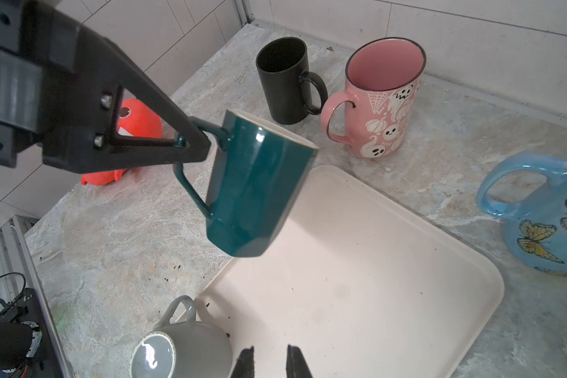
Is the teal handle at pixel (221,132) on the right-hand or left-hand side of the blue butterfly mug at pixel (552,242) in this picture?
Left

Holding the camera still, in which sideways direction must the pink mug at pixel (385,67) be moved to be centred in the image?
Left

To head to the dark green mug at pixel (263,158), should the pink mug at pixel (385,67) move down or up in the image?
Down

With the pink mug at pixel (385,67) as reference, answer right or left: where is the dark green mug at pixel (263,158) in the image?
Left

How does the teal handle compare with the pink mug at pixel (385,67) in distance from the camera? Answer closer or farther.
Closer

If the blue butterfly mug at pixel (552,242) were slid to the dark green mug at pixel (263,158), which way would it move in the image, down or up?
Up

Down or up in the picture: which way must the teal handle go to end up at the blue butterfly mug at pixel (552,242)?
Down

